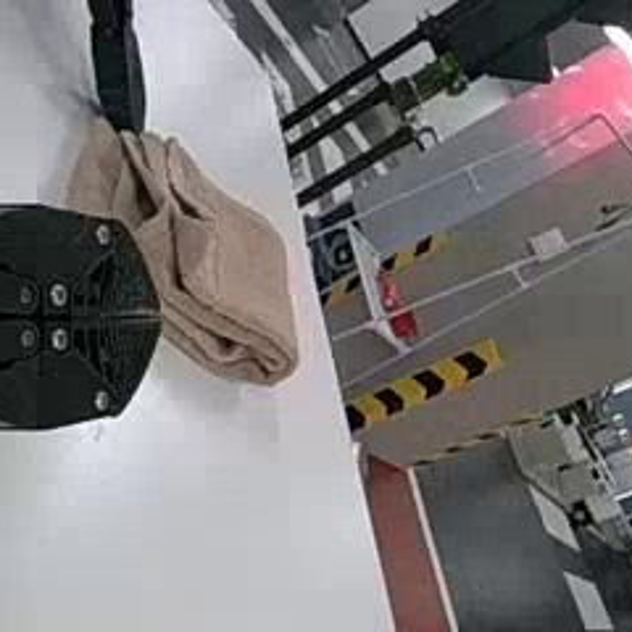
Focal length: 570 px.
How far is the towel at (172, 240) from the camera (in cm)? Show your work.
Physical size ≈ 22.1 cm
Edge pixels: (78, 158), (296, 349)
Size in the image = √((296 − 78)² + (349 − 158)²) = 290 px
Distance from the camera = focal length × physical size ÷ size in the image = 570 × 22.1 ÷ 290 = 43.4 cm
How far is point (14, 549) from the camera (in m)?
0.257
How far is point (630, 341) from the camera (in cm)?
237.5
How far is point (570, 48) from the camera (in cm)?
691.2
